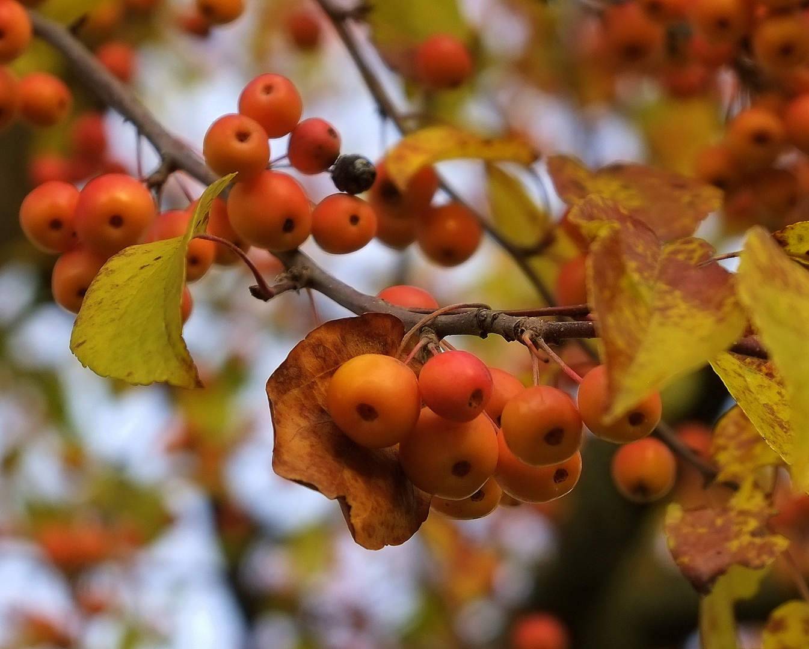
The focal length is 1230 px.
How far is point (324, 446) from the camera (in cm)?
15.5
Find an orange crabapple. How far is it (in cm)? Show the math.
Location: (449, 455)
Edge pixels: (399, 457), (497, 453)
Size in pixels = √((497 − 399)² + (457 − 453)²) = 98 px
Real size ≈ 1.2 cm
Distance from the camera = focal length × real size ÷ size in pixels = 1230 × 1.2 ÷ 98 = 15.1 cm
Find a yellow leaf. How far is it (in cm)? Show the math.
Location: (655, 307)
Edge pixels: (613, 204), (670, 381)
Size in pixels = √((670 − 613)² + (381 − 204)²) = 186 px
Real size ≈ 2.0 cm
Distance from the camera = focal length × real size ÷ size in pixels = 1230 × 2.0 ÷ 186 = 13.2 cm
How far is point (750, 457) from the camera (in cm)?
20.9
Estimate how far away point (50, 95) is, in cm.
23.2
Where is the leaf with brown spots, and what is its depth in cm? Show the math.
Location: (328, 446)
Edge pixels: (311, 333), (377, 548)
Size in pixels = √((377 − 311)² + (548 − 333)²) = 225 px
Real size ≈ 2.9 cm
Distance from the camera = focal length × real size ÷ size in pixels = 1230 × 2.9 ÷ 225 = 15.9 cm
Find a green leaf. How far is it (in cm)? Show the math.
Location: (142, 310)
Edge pixels: (112, 377), (225, 176)
Size in pixels = √((225 − 112)² + (377 − 176)²) = 231 px
Real size ≈ 2.9 cm
Distance from the camera = focal length × real size ÷ size in pixels = 1230 × 2.9 ÷ 231 = 15.4 cm
